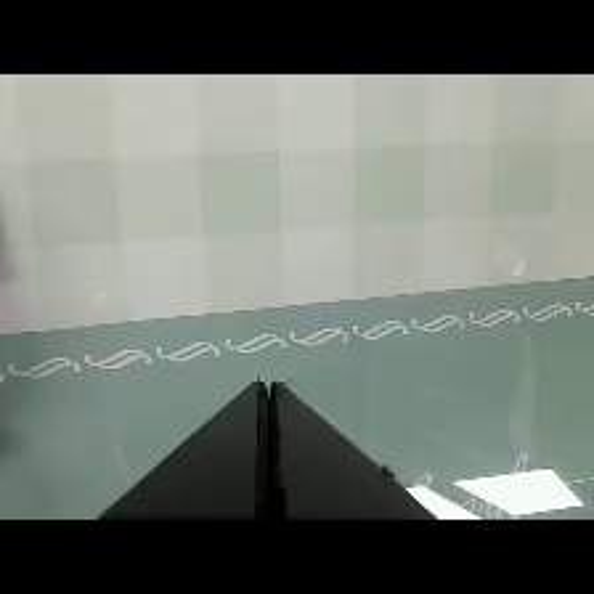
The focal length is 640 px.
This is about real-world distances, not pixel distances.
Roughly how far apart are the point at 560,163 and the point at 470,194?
5.5 cm

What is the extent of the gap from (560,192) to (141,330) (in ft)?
0.78

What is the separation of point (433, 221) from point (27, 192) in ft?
0.66

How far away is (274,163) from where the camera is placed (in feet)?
1.01

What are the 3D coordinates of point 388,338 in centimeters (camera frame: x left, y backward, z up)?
(-6.1, -34.7, -1.7)

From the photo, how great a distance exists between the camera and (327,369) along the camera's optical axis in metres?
0.34

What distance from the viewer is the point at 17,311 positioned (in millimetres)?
297

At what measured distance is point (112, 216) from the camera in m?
0.30

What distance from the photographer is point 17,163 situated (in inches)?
11.04

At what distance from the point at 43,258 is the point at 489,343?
0.794 ft

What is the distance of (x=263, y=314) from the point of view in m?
0.33

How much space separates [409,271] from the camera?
0.34 meters

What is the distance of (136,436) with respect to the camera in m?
0.33

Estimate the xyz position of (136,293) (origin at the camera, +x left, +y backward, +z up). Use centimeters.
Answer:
(6.8, -30.8, 0.7)

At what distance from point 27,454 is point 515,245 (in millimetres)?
279

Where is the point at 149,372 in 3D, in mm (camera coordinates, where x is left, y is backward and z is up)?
(64, -320, -33)

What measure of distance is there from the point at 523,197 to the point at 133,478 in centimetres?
25.6

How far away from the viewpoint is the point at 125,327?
31.1 centimetres
